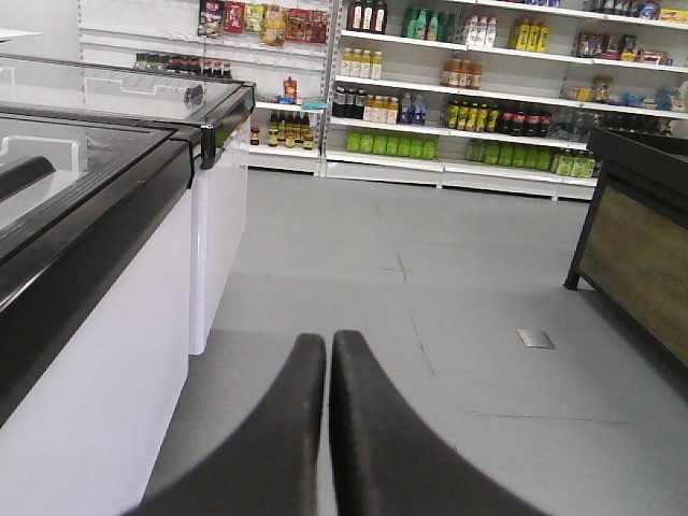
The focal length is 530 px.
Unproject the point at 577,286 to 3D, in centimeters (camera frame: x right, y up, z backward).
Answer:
(116.8, -24.7, -253.0)

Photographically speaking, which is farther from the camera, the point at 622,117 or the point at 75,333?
the point at 622,117

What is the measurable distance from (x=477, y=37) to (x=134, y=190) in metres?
3.633

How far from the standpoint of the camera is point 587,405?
1.681m

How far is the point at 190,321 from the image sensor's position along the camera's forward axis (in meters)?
1.124

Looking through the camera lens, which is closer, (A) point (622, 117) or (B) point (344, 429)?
(B) point (344, 429)

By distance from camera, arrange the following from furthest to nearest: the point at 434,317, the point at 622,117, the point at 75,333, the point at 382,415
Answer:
the point at 622,117, the point at 434,317, the point at 75,333, the point at 382,415

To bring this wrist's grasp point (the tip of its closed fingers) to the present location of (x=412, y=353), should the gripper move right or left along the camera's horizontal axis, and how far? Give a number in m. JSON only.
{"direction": "right", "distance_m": 0.282}

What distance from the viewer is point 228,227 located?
1.370 m

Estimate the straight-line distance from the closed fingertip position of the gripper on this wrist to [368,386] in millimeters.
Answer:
31

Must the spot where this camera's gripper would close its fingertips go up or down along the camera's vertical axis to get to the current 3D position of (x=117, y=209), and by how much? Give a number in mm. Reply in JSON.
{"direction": "up", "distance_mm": 57}

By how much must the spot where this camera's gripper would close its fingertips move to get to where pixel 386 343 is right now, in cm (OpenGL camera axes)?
(19.6, -35.7, -176.0)

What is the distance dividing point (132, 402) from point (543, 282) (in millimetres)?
2245

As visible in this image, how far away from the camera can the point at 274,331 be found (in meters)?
1.864

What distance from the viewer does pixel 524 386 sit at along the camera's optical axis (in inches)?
68.54

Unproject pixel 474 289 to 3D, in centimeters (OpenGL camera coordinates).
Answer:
(64.5, -24.9, -239.0)

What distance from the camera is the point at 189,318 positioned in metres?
1.110

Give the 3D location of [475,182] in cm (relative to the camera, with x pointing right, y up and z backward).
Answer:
(107.5, 38.9, -395.3)

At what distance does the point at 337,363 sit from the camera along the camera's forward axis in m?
0.098

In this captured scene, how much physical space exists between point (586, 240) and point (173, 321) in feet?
6.701

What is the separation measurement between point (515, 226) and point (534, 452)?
2.058m

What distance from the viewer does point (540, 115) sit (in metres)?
3.958

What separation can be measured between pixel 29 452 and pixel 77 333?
10.5 cm

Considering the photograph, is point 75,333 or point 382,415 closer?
point 382,415

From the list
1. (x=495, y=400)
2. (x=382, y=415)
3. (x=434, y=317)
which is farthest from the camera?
(x=434, y=317)

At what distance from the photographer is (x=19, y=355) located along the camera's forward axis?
1.194 ft

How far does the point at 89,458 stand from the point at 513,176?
378.6cm
